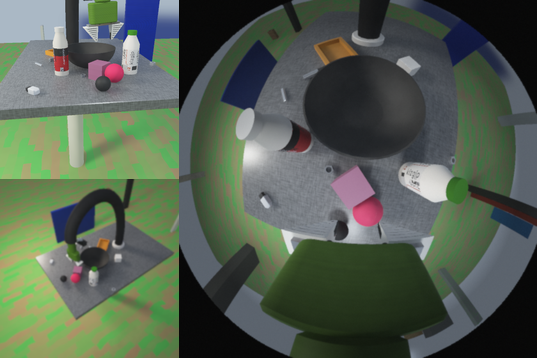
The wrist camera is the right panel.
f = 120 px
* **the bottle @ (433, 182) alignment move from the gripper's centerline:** right by 9.3 cm and up by 3.8 cm
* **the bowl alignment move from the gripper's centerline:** right by 1.0 cm and up by 16.6 cm
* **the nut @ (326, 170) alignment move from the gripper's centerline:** left by 6.2 cm and up by 4.1 cm
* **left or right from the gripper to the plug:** left
